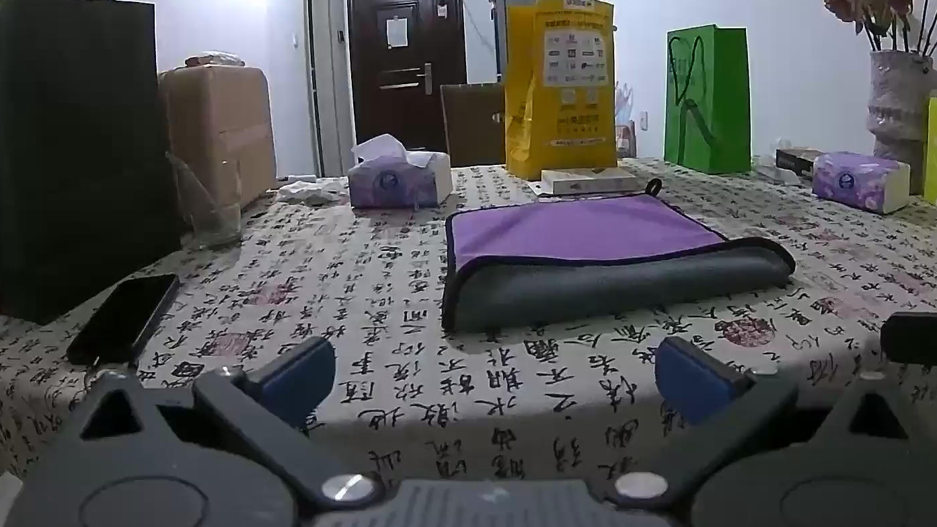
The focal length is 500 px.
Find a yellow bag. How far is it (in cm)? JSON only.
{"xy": [560, 44], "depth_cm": 77.8}
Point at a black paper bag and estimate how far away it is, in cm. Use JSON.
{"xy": [101, 174], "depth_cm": 42.2}
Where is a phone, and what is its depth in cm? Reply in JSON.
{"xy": [123, 323], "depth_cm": 33.6}
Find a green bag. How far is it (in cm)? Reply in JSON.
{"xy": [706, 132], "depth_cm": 84.3}
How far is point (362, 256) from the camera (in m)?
0.518
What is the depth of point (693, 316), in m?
0.346
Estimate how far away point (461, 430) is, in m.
0.253
